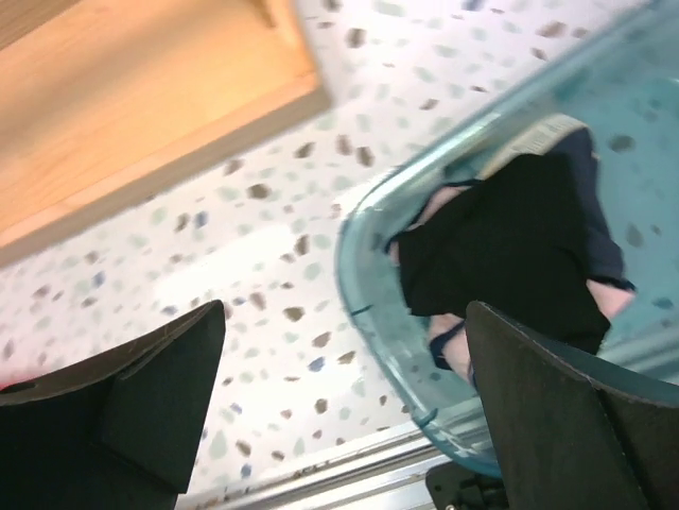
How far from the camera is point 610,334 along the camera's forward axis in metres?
0.365

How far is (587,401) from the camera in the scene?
74mm

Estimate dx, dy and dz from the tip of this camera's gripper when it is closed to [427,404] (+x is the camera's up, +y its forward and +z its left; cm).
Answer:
(-9.2, 17.3, -6.3)

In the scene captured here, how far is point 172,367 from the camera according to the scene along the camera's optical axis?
10.5cm

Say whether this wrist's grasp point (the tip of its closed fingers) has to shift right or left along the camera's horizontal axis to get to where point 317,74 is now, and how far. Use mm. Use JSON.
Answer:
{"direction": "left", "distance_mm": 24}

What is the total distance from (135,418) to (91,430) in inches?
0.60

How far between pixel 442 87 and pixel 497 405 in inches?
13.14

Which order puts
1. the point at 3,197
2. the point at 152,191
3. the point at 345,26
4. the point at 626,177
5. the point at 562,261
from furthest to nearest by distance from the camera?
the point at 3,197
the point at 152,191
the point at 345,26
the point at 626,177
the point at 562,261

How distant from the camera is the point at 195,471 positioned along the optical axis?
45.8 centimetres

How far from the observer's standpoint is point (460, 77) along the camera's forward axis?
37.8cm

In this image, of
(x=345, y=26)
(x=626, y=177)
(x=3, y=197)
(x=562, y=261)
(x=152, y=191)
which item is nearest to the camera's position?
(x=562, y=261)

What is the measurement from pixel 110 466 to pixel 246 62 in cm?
41.2

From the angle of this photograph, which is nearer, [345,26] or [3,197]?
[345,26]

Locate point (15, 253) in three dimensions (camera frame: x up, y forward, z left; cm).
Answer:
(0.9, 45.8, 36.9)

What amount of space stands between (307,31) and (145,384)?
39.9 cm

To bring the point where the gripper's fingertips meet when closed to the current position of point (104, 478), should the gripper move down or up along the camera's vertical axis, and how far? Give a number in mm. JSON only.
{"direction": "down", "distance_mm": 22}

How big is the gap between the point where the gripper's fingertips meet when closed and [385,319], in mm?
197

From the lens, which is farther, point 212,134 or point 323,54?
point 323,54

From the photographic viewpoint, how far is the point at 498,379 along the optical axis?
0.117m

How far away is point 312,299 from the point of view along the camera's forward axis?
0.419 metres

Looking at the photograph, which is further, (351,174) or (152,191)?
(152,191)

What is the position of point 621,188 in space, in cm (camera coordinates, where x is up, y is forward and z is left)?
(6.3, 35.7, -23.6)

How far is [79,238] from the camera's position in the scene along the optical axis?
1.540ft

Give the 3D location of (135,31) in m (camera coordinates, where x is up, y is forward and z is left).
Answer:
(0.241, 0.432, 0.223)

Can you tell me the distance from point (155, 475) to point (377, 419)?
0.342 m

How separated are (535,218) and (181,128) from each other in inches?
13.77

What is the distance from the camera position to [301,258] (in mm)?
418
